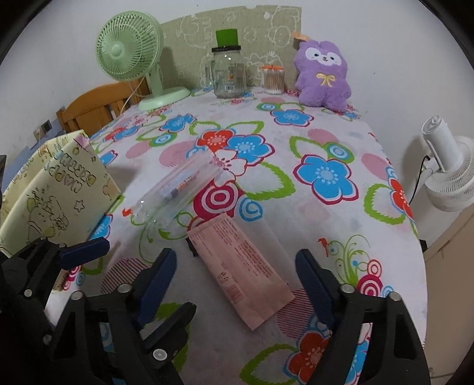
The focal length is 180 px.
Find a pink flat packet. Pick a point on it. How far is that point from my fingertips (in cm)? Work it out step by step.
Where the fingertips would meet: pixel (237, 253), depth ≈ 12.9 cm
Pink flat packet: pixel (240, 271), depth ≈ 12.1 cm
Forward = object depth - fingertip depth = 12.1 - 12.9 = -0.8 cm
Right of the fingertips ≈ 0.3 cm
Down from the fingertips ≈ 1.1 cm
Straight-line distance = √(forward² + right² + down²) = √((-0.8)² + 0.3² + 1.1²) = 1.4 cm
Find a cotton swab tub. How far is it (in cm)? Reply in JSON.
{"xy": [274, 80], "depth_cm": 38.3}
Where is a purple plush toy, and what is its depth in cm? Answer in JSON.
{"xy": [323, 74], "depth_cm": 29.5}
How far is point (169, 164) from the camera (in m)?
0.229
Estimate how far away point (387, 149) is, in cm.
45.7
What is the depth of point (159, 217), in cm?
16.2
